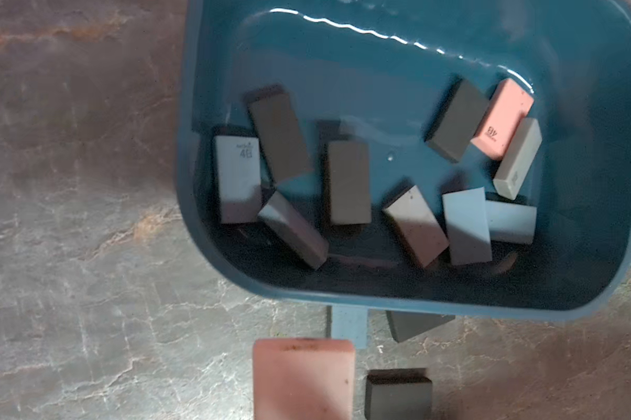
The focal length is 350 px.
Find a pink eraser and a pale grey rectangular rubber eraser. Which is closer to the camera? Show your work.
Pink eraser: at (510, 100), depth ~ 23.4 cm
Pale grey rectangular rubber eraser: at (238, 150), depth ~ 19.4 cm
Compare the depths: 19.4 < 23.4
Closer: pale grey rectangular rubber eraser
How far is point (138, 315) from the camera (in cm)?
20.2
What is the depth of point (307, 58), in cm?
21.0
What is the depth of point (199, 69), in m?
0.15
